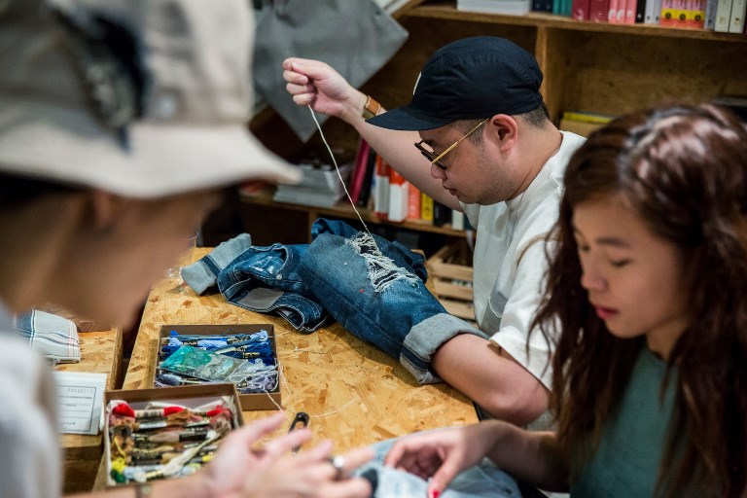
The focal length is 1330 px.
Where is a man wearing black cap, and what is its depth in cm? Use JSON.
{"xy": [484, 183], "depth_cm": 216.9}
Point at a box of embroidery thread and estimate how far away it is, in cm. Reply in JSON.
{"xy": [165, 430], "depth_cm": 179.3}
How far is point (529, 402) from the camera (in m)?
1.883
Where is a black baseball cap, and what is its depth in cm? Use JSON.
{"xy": [470, 85], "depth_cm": 211.3}
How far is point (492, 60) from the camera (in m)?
2.126
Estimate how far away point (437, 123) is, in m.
2.155
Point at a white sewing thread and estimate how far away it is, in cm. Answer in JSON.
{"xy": [367, 240], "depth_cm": 220.3}
